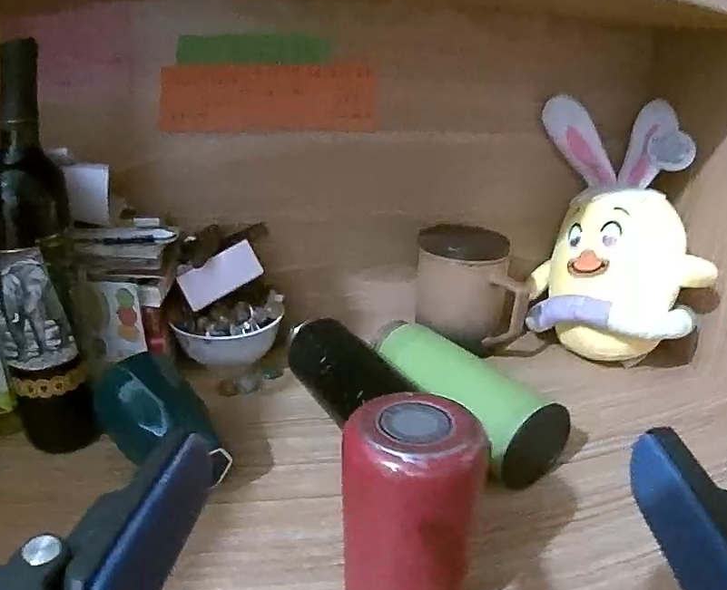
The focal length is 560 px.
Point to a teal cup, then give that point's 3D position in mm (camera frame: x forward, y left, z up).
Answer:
(150,408), at (335, 137, -72)

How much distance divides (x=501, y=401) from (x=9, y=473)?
14.14 inches

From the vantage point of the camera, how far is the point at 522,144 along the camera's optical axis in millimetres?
559

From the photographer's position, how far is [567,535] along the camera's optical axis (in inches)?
12.28

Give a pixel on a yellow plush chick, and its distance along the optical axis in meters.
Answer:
(622, 276), 0.470 meters

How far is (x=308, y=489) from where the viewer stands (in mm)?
358

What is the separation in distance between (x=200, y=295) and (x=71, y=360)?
0.136m

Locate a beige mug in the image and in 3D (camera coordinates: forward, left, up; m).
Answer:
(467,290), at (0.501, -0.095, 0.004)

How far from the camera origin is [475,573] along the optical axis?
288 mm

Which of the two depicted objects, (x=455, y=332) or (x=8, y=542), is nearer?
(x=8, y=542)

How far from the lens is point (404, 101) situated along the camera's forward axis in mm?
519

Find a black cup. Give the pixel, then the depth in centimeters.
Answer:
(336, 372), 40.6 centimeters

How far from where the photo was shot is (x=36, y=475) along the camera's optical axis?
1.116ft

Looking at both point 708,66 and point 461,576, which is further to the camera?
point 708,66

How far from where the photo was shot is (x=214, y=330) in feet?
1.503

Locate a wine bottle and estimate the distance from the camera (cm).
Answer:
(27,258), 31.3 cm

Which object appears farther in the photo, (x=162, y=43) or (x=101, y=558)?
(x=162, y=43)

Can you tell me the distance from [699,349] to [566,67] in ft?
1.094

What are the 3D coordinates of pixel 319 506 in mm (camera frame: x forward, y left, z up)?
(343, 30, -137)

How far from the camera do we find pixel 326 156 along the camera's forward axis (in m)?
0.525

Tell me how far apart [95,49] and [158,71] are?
0.067 meters

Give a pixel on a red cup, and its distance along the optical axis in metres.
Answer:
[413,517], 0.201 metres

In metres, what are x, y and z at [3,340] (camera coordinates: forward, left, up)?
(0.330, 0.253, -0.032)
